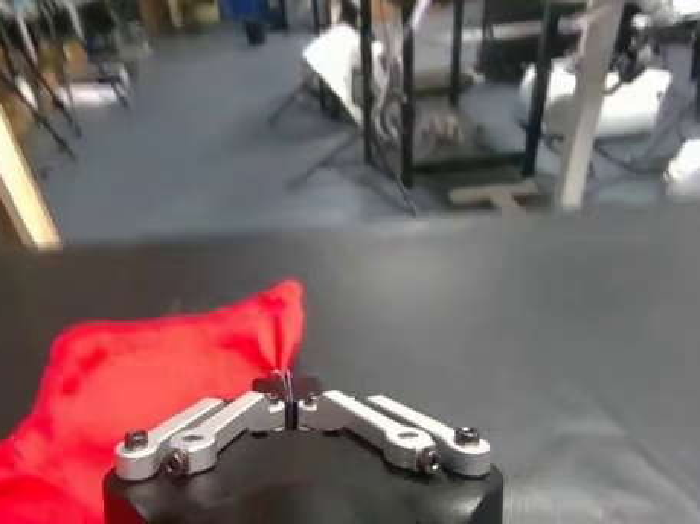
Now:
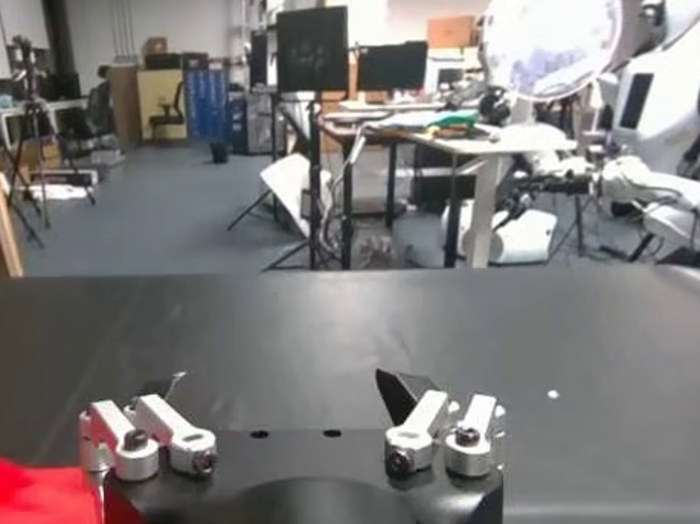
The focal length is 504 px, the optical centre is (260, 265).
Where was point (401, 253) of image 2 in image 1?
[470, 136]
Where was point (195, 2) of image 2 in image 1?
out of view
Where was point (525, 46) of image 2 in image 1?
out of view
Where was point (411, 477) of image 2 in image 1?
on the gripper
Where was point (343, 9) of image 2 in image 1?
out of view
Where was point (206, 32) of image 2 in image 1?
out of view
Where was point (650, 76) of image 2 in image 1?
out of view
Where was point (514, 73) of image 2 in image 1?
out of view
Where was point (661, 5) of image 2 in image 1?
out of view
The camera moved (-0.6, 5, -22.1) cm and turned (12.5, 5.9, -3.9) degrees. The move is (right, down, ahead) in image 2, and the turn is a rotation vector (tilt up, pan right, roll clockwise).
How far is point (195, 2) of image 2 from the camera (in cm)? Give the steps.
In image 1: out of view, so can't triangulate
Depth by eye: about 702.7 cm
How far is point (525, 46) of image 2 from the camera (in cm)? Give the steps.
In image 1: out of view, so can't triangulate
Depth by eye: about 134.6 cm
